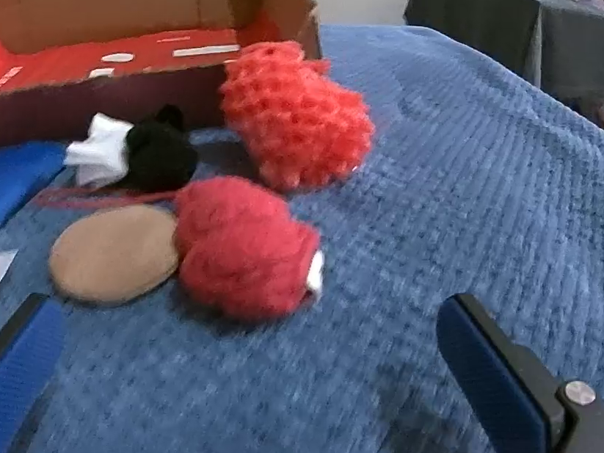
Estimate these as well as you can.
Prompt: To put the white cloth @ (100, 160) dead centre, is aiming the camera a bit more to the left the correct fix?
Response: yes

Prompt: In which direction, left or right, would the white cloth @ (100, 160) travel across the frame if it were brought toward the middle?
Response: right

